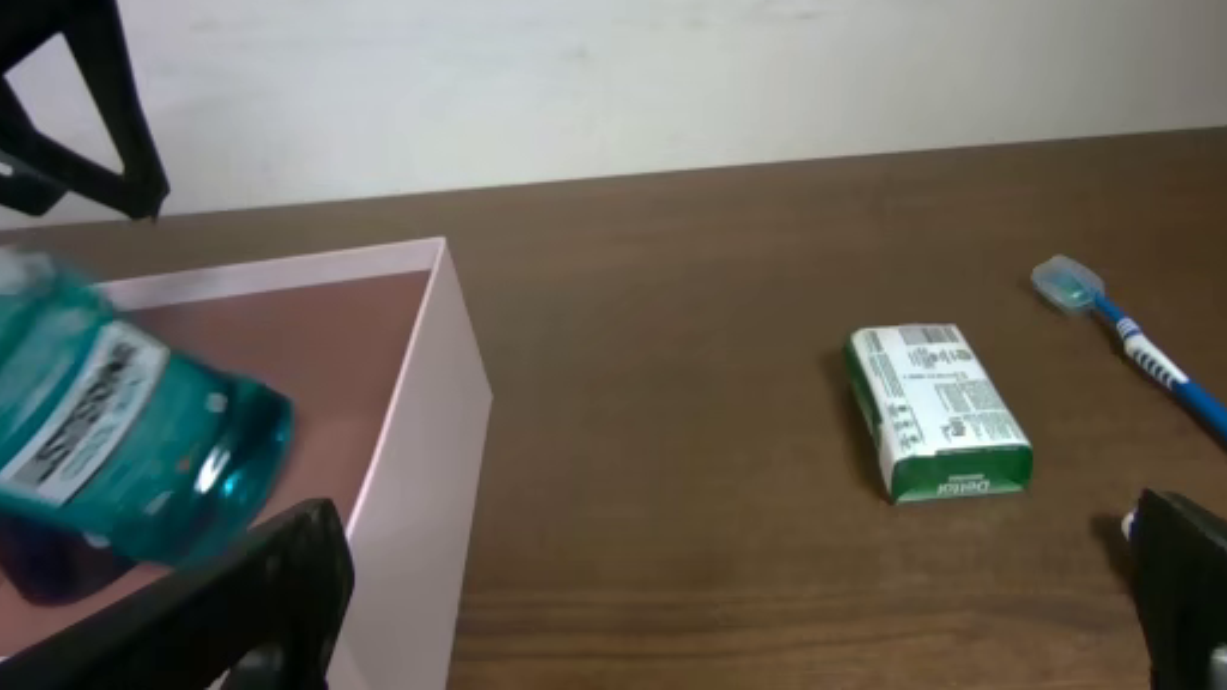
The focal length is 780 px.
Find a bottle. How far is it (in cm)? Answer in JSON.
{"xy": [121, 442], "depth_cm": 27.3}
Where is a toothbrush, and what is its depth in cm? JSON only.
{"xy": [1070, 283], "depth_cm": 42.1}
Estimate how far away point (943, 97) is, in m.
0.613
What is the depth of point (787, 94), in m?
0.607
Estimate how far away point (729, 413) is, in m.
0.370
